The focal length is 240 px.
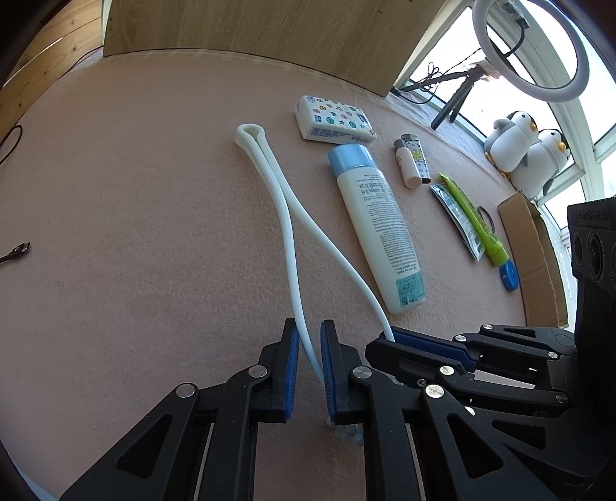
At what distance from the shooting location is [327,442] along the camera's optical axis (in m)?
0.118

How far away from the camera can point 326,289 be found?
0.519 feet

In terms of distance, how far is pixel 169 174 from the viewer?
0.483ft

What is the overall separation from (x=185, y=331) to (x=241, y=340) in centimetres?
3.3

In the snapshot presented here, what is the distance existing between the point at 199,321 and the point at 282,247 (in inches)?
2.83

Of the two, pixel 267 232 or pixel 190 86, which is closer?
pixel 267 232

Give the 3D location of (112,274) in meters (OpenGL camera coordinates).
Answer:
(-0.122, -0.007, -0.110)

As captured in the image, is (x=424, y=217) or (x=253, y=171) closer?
(x=253, y=171)

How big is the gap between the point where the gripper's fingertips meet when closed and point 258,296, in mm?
36

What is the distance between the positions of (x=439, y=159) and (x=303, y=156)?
0.246 m

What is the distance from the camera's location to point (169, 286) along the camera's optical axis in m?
0.123

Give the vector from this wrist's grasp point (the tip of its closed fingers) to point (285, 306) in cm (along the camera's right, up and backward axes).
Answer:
(-1.4, 0.8, -1.4)

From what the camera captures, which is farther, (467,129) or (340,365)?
(467,129)

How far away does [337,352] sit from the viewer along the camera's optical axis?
0.092m

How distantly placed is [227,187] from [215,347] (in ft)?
0.363

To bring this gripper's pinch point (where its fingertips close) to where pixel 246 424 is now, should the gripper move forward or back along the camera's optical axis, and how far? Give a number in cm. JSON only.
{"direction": "back", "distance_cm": 7.6}

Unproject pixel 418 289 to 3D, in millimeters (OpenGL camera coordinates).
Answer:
(80, -19, -161)

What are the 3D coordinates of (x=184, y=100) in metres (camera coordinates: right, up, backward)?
(-0.132, 0.172, -0.181)

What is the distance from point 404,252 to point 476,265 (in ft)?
0.520

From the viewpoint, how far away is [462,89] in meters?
0.301

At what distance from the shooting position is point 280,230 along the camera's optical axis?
0.532 feet

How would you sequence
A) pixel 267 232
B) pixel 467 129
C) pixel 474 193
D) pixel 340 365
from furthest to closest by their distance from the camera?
1. pixel 467 129
2. pixel 474 193
3. pixel 267 232
4. pixel 340 365

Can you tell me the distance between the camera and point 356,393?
7.1cm

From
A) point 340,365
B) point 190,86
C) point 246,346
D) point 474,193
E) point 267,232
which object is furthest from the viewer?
point 474,193

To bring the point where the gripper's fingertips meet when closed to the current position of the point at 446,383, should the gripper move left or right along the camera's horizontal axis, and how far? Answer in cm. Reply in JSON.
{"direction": "right", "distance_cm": 5.7}

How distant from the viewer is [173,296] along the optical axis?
121 mm

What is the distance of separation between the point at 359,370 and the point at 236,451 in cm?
5.1
